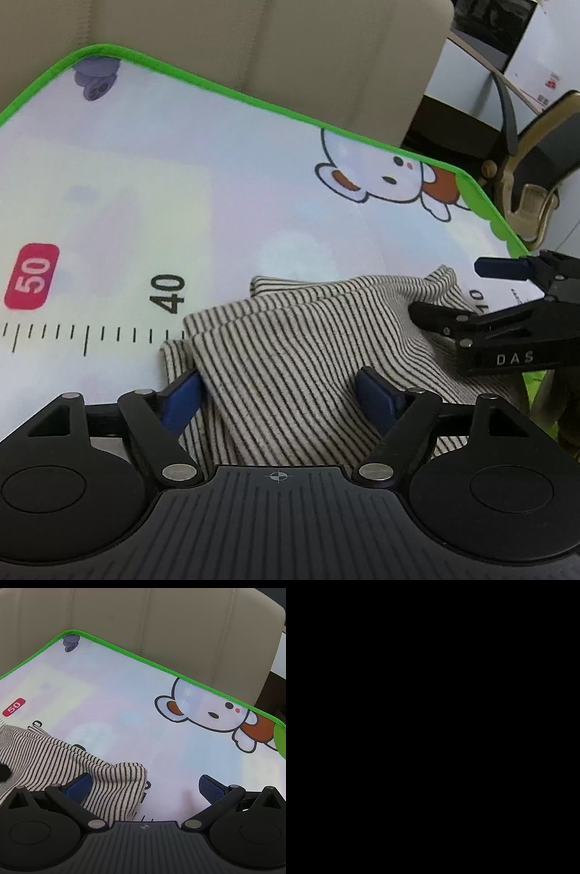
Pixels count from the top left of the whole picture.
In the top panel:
**which one closer to camera, the play mat seen at (x=187, y=188) or the striped garment seen at (x=303, y=353)? Format: JSON**
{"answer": "striped garment"}

**What's the length of the vector from pixel (x=516, y=253) to the striped garment seen at (x=303, y=353)? Give it in centimetres. Format: JSON**
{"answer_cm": 48.4}

**How much distance separates the camera from pixel (x=487, y=123)? Give it in centimetres. Format: JSON**
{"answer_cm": 81.8}

**Of pixel (x=343, y=438) and pixel (x=278, y=95), which has the smaller depth? Format: JSON**
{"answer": "pixel (x=343, y=438)"}

**Pixel (x=526, y=101) or pixel (x=516, y=253): which one is farther away from the camera? Format: JSON**
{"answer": "pixel (x=526, y=101)"}

**depth of pixel (x=98, y=432)
Give it in centimetres. Format: JSON**
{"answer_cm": 8.1}

**How far is pixel (x=334, y=328) from where the picture was taken? Give it in centimetres. Format: JSON**
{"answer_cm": 16.2}

